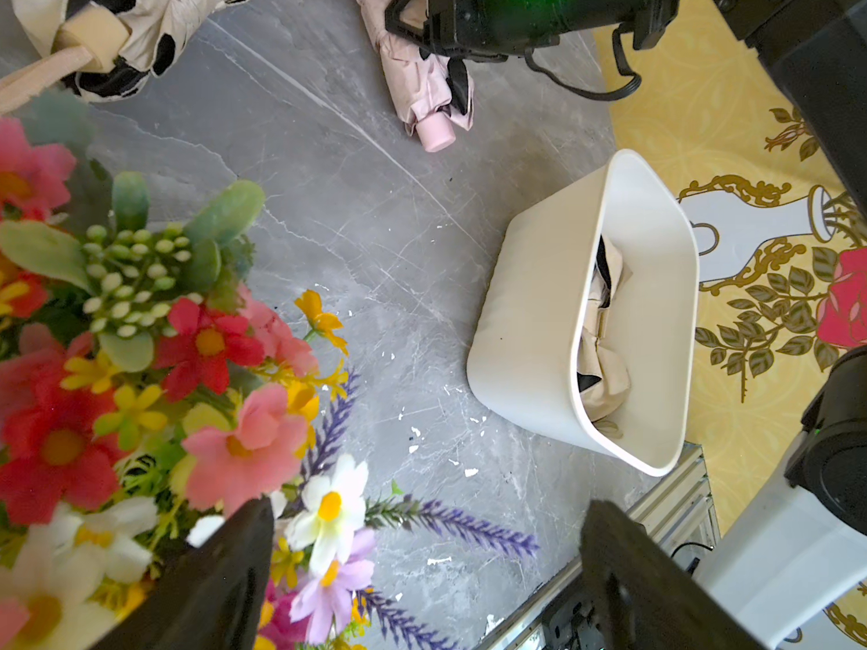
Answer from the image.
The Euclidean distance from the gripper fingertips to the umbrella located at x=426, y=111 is 33 cm.
